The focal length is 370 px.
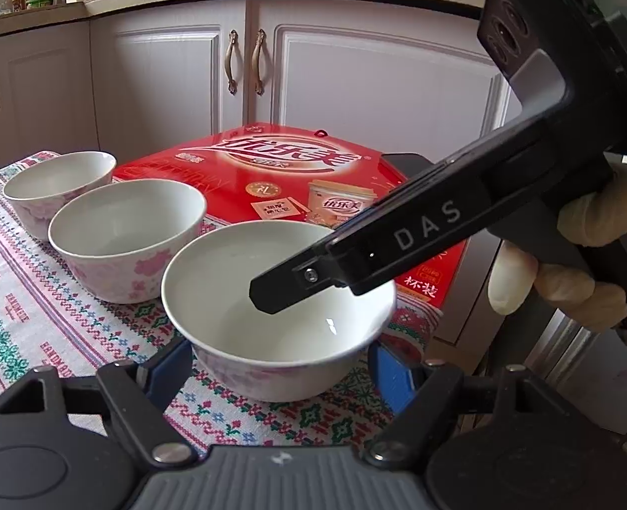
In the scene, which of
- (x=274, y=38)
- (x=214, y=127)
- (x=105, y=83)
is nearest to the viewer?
(x=274, y=38)

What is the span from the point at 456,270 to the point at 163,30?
0.860 m

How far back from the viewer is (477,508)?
0.043 meters

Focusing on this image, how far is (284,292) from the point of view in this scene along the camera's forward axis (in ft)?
0.450

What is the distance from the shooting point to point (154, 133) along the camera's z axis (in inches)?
36.66

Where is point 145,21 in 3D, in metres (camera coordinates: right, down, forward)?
(-0.419, -0.608, 0.751)

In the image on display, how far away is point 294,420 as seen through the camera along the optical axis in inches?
6.69

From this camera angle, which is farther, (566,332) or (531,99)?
(566,332)

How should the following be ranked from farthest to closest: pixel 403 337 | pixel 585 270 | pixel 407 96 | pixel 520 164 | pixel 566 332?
pixel 407 96 → pixel 566 332 → pixel 403 337 → pixel 585 270 → pixel 520 164

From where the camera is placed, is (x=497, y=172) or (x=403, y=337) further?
(x=403, y=337)

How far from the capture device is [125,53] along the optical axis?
838mm

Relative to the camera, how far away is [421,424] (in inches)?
2.68

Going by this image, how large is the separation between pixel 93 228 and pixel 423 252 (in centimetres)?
23.6

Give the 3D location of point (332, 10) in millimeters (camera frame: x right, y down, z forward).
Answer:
(45, -448, 580)

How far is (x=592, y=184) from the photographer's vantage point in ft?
0.373

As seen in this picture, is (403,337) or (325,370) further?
(403,337)

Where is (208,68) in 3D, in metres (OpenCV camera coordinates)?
(-0.230, -0.424, 0.744)

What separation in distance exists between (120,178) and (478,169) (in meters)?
0.420

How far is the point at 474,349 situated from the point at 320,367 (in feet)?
2.667

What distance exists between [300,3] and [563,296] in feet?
2.268

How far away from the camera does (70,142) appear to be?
3.180ft

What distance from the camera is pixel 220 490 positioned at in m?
0.047

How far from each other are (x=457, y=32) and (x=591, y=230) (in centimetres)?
55.4
